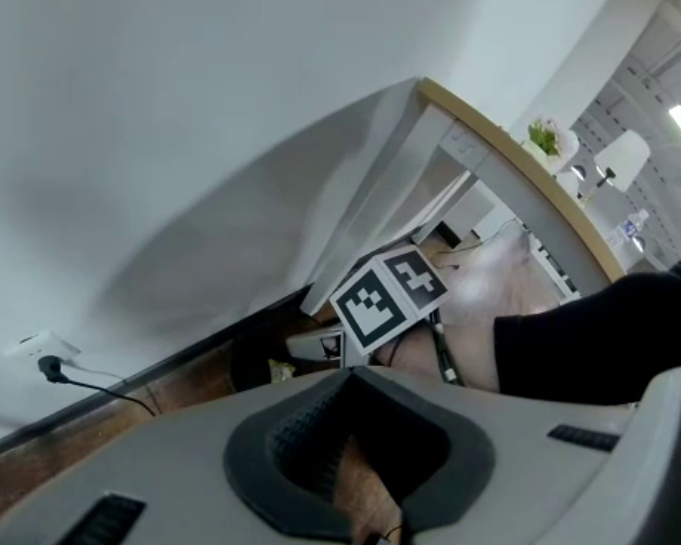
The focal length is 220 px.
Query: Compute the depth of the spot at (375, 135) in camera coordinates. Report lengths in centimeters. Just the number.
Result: 31.9
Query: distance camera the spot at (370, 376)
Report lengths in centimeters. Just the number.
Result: 9.8
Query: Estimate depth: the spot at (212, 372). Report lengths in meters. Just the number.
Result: 0.553
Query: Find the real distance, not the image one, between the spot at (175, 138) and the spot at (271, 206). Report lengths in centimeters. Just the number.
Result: 17.0
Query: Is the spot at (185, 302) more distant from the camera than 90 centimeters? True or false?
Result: False
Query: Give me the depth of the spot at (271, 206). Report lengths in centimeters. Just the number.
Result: 30.9
